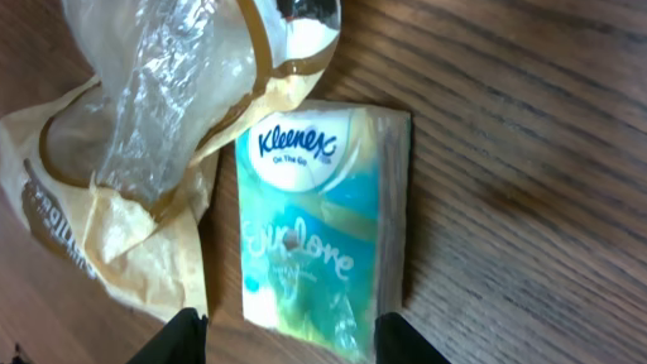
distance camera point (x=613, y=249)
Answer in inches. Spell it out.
four inches
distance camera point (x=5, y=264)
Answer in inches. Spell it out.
twelve inches
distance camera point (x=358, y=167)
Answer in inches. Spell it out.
four inches
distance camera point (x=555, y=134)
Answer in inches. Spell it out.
four inches
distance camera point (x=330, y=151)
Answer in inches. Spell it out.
five inches
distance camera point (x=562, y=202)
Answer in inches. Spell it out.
five inches
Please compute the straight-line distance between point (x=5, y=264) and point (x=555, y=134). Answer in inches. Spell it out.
fifteen inches
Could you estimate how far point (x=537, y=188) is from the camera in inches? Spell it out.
five inches
